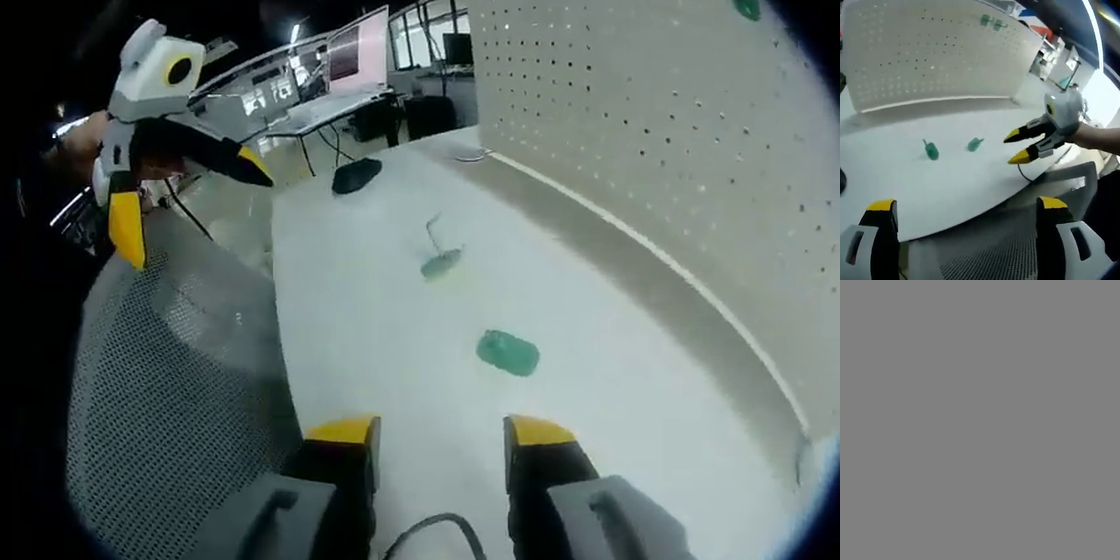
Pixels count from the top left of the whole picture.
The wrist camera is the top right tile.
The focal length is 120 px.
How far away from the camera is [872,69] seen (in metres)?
0.193

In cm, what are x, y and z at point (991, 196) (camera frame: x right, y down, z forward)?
(2.8, 12.6, 26.0)

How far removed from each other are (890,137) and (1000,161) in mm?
300

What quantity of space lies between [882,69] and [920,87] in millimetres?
143

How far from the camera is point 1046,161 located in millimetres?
402

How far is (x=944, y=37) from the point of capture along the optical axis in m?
0.244

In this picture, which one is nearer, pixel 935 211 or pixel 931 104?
pixel 935 211

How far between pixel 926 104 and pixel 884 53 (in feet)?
0.752

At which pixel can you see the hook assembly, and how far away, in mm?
(931, 151), 268 mm

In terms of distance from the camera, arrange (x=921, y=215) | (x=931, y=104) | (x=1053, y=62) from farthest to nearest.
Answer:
(x=1053, y=62), (x=931, y=104), (x=921, y=215)

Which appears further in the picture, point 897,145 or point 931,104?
point 931,104

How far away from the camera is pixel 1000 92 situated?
55.2 centimetres

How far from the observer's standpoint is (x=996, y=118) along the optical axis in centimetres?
45.5

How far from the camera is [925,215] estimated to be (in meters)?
0.187

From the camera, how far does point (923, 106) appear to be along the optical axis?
1.215ft

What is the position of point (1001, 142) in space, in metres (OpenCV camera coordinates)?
(0.068, 0.008, 0.380)

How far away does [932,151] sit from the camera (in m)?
0.268

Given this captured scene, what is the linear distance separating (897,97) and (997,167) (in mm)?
367

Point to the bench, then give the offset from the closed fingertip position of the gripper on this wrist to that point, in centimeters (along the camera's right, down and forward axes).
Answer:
(952, 186), offset (-4.0, 4.6, 12.2)
